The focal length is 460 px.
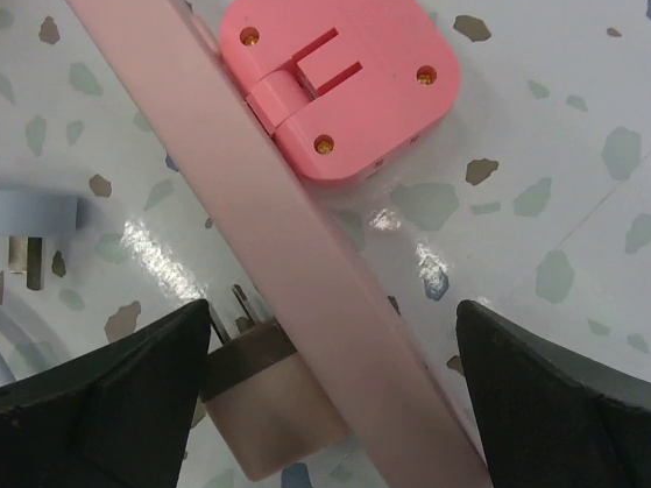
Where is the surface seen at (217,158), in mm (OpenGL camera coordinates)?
(-31, 24, -131)

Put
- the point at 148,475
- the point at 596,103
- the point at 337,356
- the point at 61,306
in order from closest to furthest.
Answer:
1. the point at 148,475
2. the point at 337,356
3. the point at 596,103
4. the point at 61,306

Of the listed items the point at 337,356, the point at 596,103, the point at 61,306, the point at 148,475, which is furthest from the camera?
the point at 61,306

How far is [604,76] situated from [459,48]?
5.2cm

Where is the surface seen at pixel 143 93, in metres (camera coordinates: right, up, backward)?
(-0.053, 0.043, -0.134)

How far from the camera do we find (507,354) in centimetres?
10.3

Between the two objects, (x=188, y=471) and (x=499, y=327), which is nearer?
(x=499, y=327)

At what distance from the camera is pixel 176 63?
13.3 cm

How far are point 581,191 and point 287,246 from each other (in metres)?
0.11

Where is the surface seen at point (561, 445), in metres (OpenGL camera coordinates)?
(0.042, -0.036, -0.078)

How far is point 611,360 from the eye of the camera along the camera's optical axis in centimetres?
15.8

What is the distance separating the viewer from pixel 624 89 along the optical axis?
0.16 m

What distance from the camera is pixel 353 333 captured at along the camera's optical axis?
12.5 centimetres

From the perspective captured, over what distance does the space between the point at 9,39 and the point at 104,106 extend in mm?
49

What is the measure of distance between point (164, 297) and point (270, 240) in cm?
7.1

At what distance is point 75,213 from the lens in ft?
0.56

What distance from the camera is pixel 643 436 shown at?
57 millimetres

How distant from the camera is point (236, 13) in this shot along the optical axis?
0.14 m

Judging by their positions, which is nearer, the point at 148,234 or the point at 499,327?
the point at 499,327

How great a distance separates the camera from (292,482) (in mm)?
169

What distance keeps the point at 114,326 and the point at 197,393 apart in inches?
2.47

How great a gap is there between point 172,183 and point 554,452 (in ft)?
0.50
